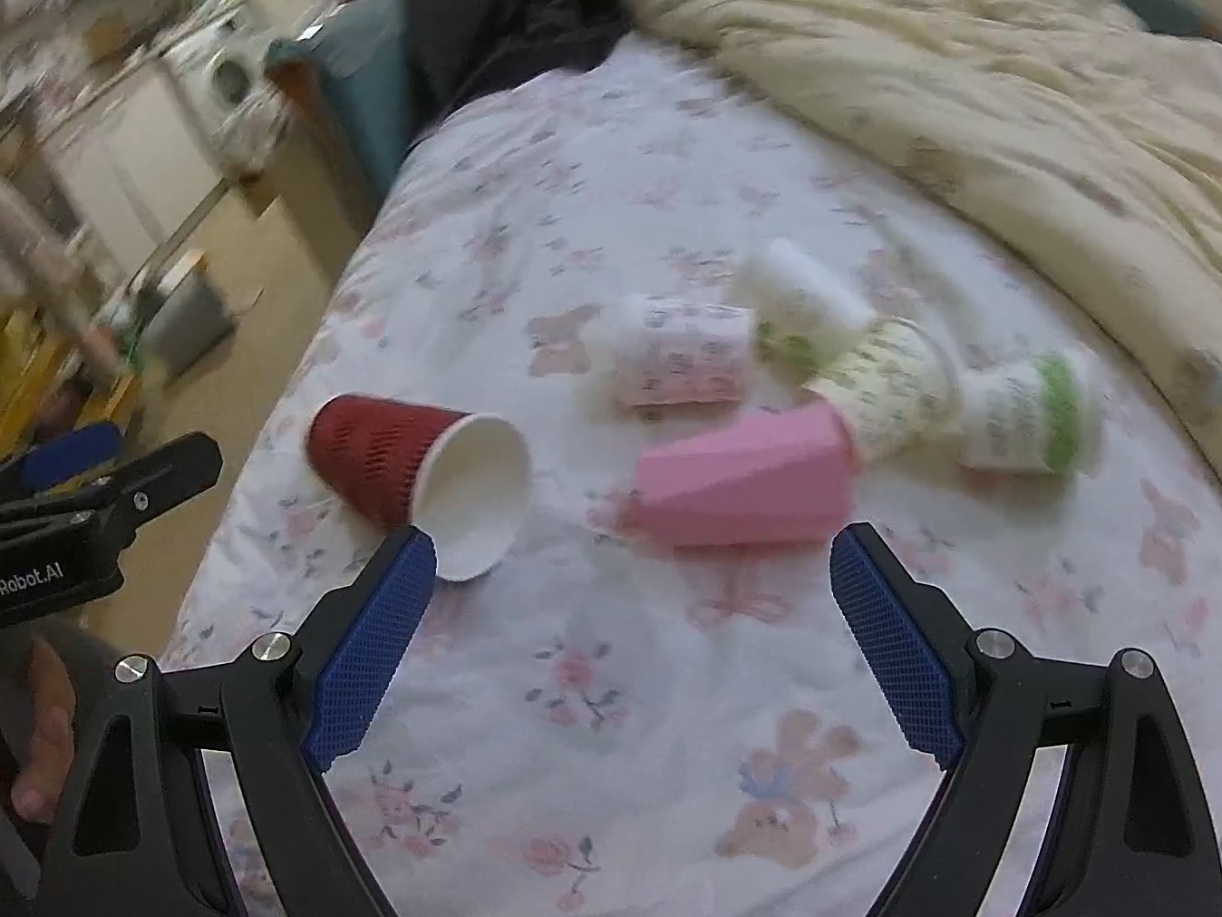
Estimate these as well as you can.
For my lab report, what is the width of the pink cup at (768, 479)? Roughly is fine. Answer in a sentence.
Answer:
The real width of the pink cup at (768, 479) is roughly 6cm.
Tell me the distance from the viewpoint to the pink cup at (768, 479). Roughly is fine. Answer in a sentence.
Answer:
The pink cup at (768, 479) sits 24cm from the camera.
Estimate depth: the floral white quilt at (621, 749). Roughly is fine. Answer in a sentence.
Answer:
The distance between the lens and the floral white quilt at (621, 749) is 22cm.
